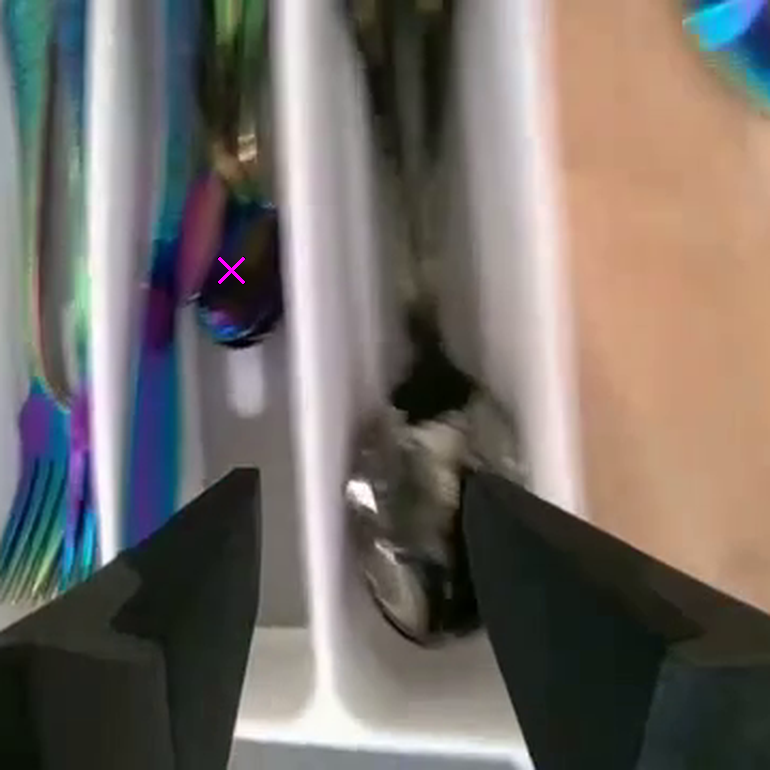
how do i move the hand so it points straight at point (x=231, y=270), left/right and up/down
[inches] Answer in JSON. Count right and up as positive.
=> {"right_in": -1.2, "up_in": 0.6}
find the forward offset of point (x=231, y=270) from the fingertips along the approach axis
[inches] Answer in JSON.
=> {"result_in": 4.1}
